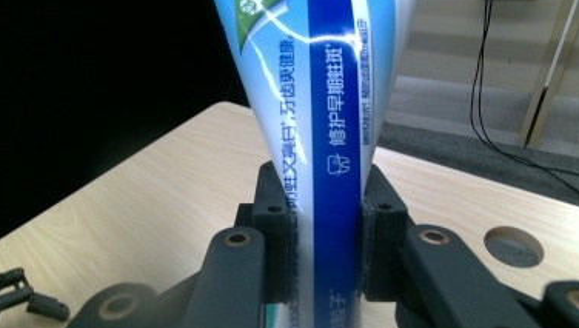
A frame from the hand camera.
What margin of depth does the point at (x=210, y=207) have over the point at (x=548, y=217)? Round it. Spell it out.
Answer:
ten centimetres
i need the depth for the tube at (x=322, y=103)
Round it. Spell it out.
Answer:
eight centimetres
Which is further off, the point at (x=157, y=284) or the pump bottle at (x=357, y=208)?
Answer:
can't see any pump bottle
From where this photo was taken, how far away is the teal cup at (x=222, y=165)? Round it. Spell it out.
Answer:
not in the image
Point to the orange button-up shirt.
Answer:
no orange button-up shirt in view
